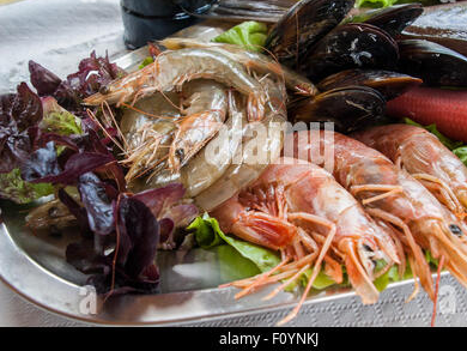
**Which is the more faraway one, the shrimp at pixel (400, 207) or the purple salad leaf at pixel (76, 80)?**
the purple salad leaf

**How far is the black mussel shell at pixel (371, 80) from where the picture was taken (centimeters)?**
44.0 centimeters

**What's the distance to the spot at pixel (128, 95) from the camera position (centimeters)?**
43.8 centimeters

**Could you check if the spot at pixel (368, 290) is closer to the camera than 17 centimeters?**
no

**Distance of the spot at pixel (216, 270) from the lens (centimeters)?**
39.0 centimeters

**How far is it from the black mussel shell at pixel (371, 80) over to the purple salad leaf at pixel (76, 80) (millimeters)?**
177 millimeters

